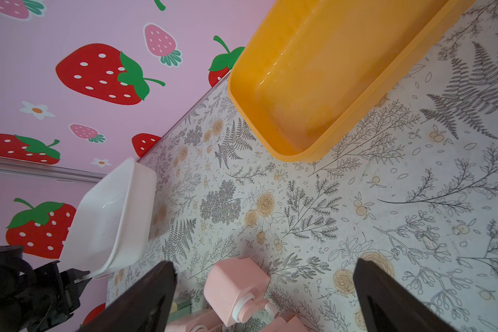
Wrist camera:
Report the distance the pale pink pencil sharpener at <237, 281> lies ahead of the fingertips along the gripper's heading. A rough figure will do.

~11 cm

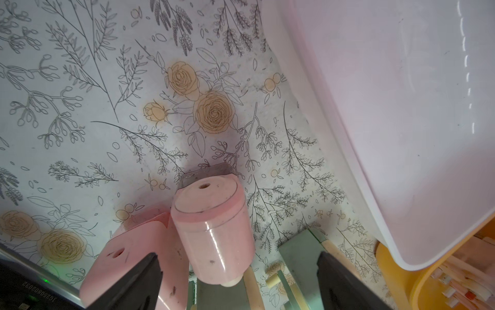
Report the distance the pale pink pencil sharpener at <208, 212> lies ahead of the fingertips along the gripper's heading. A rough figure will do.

~2 cm

